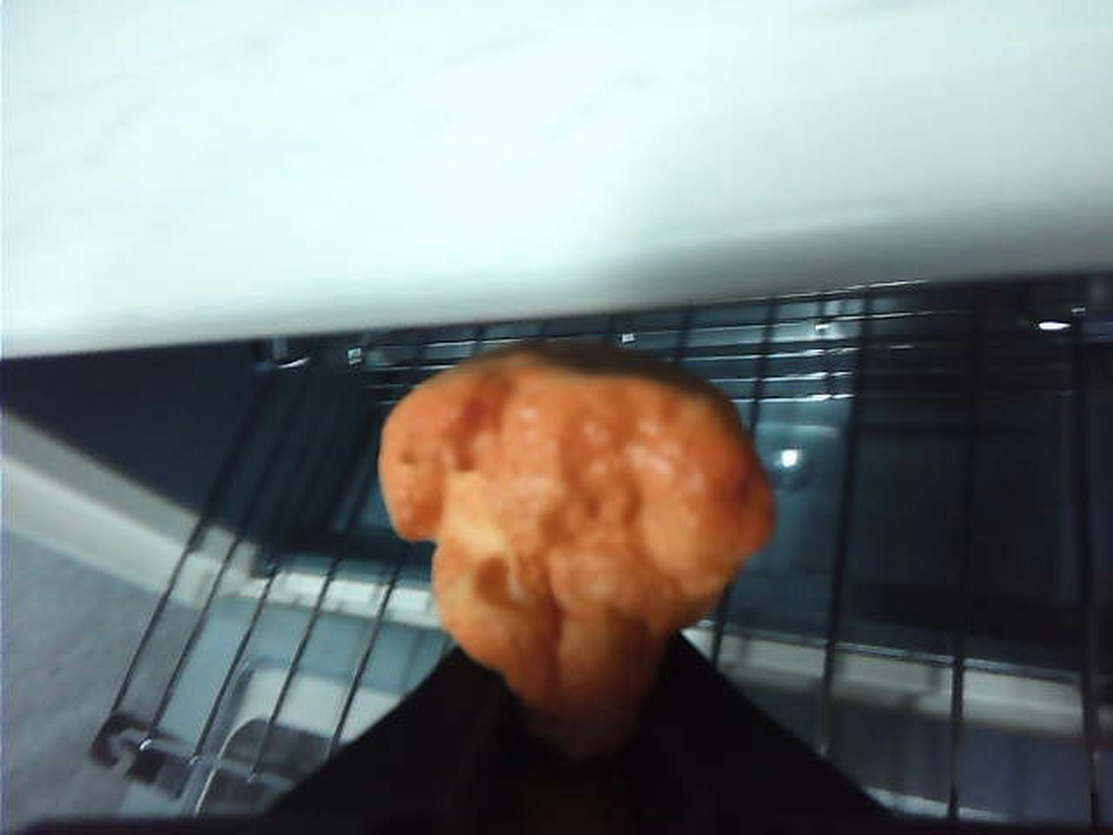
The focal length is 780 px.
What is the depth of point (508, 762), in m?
0.090
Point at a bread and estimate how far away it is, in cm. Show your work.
Position in the image: (585, 482)
Endpoints: (402, 400), (701, 613)
Apparent size = sqrt((701 - 402)^2 + (613 - 400)^2) = 367 px
Actual size ≈ 4.2 cm
Depth = focal length * actual size / apparent size = 780 * 4.2 / 367 = 8.9 cm
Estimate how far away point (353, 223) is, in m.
0.075
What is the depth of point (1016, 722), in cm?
17.3
